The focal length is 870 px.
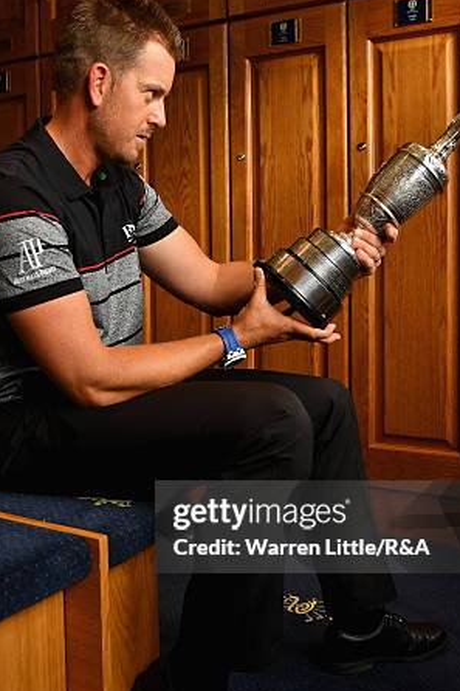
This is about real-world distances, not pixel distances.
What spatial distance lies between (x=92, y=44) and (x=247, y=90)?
123 cm

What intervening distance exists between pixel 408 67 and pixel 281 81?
0.40 m

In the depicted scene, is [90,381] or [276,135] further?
[276,135]

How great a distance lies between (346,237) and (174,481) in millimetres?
579

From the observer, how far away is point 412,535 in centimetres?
251

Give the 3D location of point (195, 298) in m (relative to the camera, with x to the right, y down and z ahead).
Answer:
(-0.08, -0.11, 1.94)

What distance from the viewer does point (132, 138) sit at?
5.20ft

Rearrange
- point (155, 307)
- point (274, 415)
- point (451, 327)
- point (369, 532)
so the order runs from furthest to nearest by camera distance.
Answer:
point (155, 307) → point (451, 327) → point (369, 532) → point (274, 415)

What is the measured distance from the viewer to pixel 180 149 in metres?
2.86

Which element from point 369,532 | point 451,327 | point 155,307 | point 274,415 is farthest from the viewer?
point 155,307

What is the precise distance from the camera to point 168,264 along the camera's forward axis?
74.3 inches

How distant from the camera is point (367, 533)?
165cm

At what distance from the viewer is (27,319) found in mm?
1342

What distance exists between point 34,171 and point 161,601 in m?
1.07

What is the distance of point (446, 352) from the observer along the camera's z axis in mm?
2440

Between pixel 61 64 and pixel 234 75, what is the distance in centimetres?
124

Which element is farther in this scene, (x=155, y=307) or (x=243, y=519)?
(x=155, y=307)

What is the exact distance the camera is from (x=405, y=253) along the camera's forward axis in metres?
2.48

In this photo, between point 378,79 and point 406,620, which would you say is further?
point 378,79

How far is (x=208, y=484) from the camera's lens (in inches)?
56.0

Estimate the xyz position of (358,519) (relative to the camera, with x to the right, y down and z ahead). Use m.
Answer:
(0.25, 0.33, 1.65)

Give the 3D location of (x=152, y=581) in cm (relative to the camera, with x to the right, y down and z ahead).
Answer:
(-13, 39, 142)

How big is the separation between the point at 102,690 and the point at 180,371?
0.52 metres
